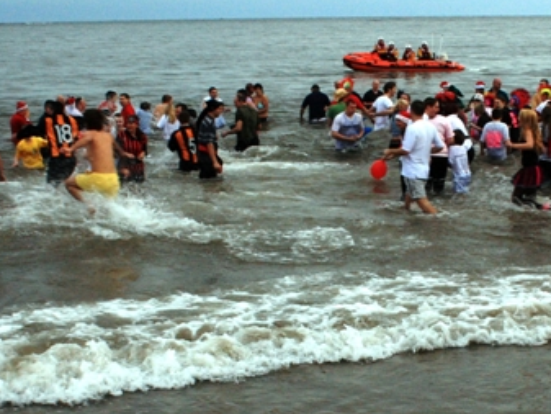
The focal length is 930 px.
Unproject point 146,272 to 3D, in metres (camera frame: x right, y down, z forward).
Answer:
(-1.24, 0.63, 8.97)

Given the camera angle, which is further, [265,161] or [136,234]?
[265,161]

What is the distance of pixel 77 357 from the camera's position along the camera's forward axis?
6366 millimetres

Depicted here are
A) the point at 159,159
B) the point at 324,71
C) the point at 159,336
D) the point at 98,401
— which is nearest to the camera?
the point at 98,401

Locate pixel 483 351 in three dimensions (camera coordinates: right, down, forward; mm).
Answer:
(1511, 1047, 6692)

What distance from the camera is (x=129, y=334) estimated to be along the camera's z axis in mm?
6945

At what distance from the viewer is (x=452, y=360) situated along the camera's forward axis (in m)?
6.49

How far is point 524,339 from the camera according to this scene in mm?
6869

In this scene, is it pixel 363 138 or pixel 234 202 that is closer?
pixel 234 202

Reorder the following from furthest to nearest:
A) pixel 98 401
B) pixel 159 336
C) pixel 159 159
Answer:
pixel 159 159
pixel 159 336
pixel 98 401

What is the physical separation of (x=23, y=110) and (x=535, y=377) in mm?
12062

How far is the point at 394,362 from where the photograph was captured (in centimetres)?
649

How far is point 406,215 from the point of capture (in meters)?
11.5

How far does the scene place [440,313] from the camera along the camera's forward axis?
24.1ft

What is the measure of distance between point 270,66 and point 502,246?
45225 mm

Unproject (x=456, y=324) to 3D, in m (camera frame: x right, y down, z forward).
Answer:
(1.39, 0.90, 7.03)

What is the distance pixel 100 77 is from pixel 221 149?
95.4 ft

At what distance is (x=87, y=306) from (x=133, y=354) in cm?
144

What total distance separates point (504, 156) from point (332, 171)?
2.84 metres

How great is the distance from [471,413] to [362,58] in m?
35.6

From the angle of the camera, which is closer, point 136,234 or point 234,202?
point 136,234

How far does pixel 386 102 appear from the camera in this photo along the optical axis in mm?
17931

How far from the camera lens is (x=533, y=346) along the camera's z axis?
267 inches
